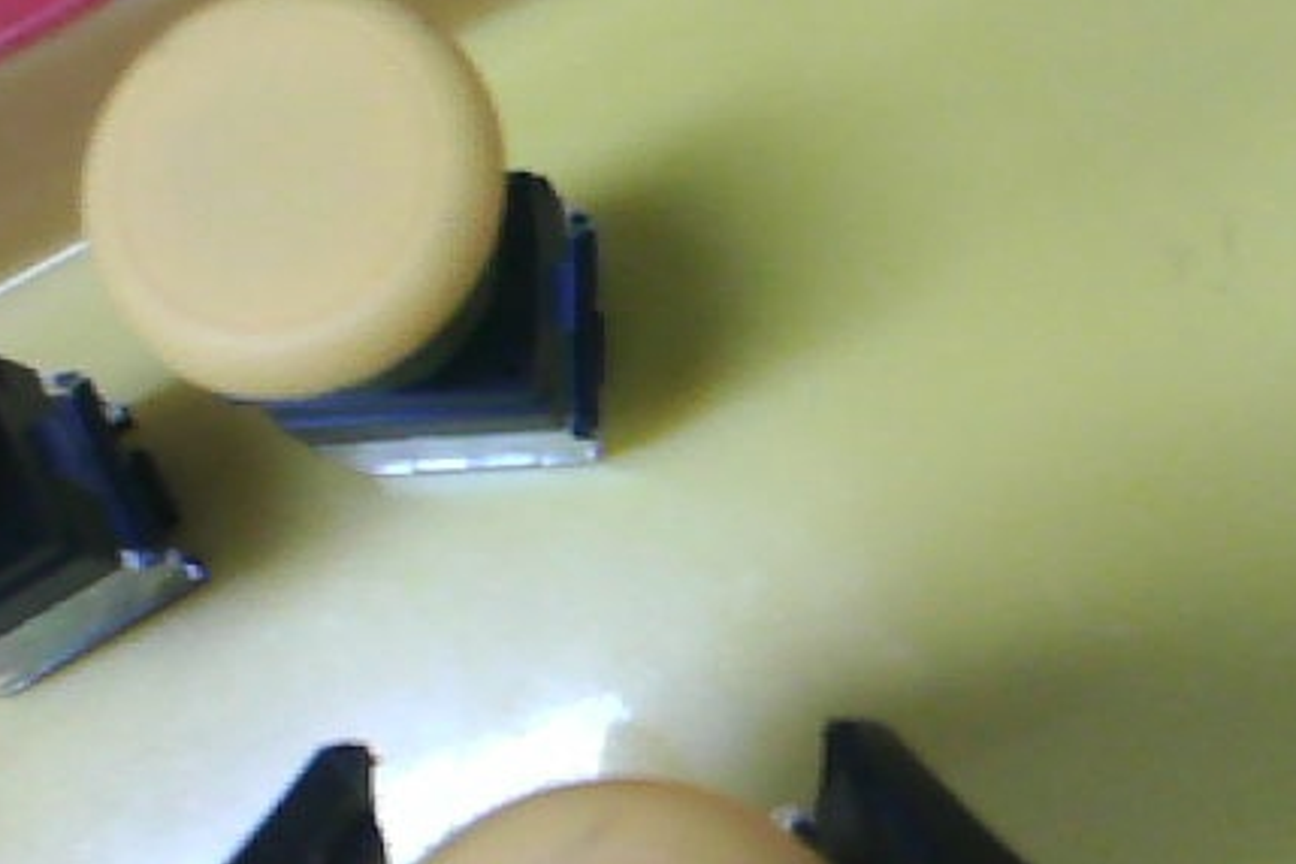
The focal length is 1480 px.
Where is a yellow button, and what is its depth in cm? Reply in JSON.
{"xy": [291, 179], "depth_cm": 13.1}
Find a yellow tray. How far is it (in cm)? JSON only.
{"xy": [1058, 134], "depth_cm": 19.9}
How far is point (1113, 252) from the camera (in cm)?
19.5
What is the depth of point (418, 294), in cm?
12.8
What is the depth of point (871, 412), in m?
0.196
